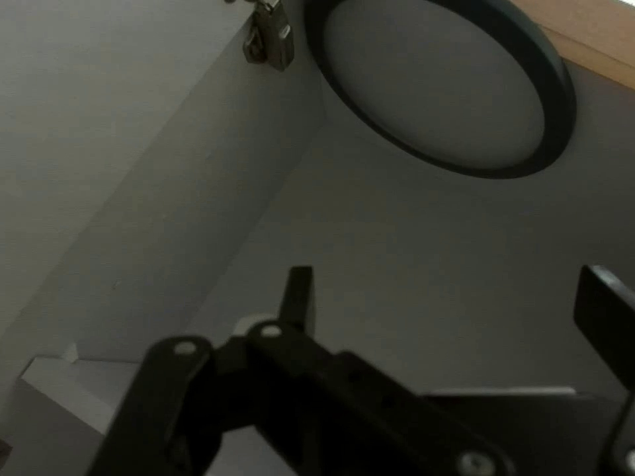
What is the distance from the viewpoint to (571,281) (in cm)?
52.8

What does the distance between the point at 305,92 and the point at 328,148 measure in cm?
10.1

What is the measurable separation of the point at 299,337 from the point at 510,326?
468mm

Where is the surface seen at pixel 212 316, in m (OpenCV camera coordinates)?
(-0.118, 0.089, 0.563)

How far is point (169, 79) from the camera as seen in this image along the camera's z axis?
0.322 metres

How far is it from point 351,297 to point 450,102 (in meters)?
0.241

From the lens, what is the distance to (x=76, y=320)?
1.206 ft

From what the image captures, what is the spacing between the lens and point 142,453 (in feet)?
0.271

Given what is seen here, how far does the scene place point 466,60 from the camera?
1.250ft

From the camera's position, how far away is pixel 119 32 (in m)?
0.275

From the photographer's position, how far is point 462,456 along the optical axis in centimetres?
7.0

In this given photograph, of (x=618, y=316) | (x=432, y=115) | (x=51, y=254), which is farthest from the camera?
(x=432, y=115)

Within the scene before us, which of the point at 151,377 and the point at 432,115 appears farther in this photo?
the point at 432,115

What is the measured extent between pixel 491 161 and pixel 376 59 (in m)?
0.150

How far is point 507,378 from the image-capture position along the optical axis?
1.662ft

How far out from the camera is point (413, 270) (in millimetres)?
552

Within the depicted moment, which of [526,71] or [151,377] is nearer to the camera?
[151,377]

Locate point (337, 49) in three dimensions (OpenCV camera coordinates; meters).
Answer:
(0.020, -0.177, 0.456)

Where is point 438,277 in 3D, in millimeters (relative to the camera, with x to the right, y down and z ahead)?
(139, 46, 546)

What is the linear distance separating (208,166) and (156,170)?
0.215 ft

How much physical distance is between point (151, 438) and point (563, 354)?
52.4 cm

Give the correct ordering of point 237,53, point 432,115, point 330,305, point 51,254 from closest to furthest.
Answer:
point 51,254
point 237,53
point 432,115
point 330,305
